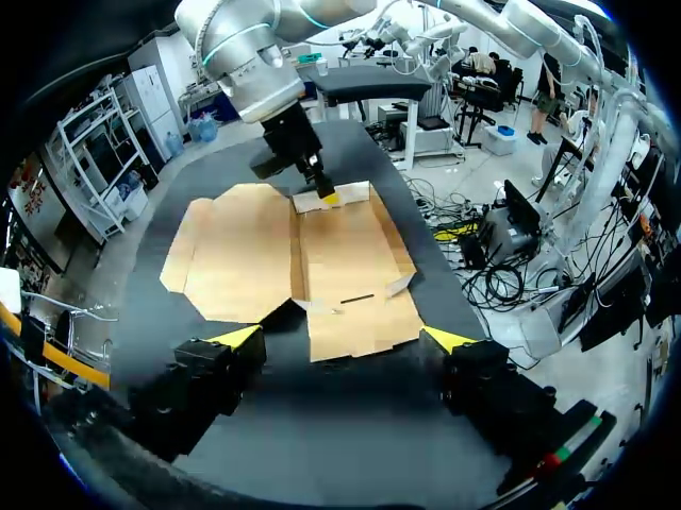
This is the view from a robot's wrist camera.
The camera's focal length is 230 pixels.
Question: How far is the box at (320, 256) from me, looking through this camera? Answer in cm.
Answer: Looks like 33.8 cm.

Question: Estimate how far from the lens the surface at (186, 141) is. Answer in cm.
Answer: Estimated at 328.6 cm.

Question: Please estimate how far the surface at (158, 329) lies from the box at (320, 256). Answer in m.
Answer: The distance is about 0.327 m.

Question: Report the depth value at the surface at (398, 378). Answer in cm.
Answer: It's roughly 22.2 cm from the lens.

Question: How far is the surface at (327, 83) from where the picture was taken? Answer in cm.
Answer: Close to 119.0 cm.

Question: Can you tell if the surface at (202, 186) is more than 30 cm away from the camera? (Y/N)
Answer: Y

